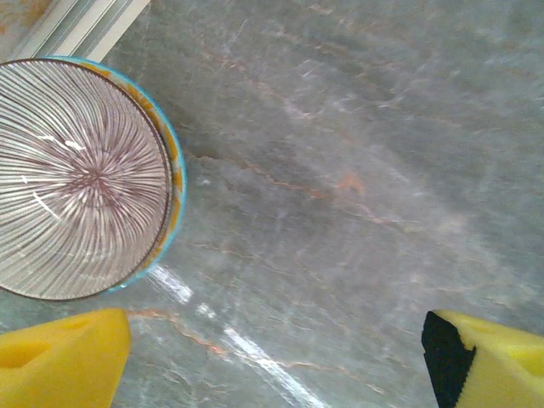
The striped bowl at (x=81, y=178): how far in front of the fingers, along the direction the hand points? Roughly is fine. Say it as you would aloud.

Four inches.

What translation of the gripper, in its own frame, lands the fingertips on the metal frame rail at (x=77, y=25)? Roughly is fine. Say it as you would aloud.

Left: five inches, up: three inches, forward: seven inches.

Determine whether the striped bowl at (x=81, y=178) is positioned to the right of the gripper in the frame. Write 1 for yes and 0 for no.

0

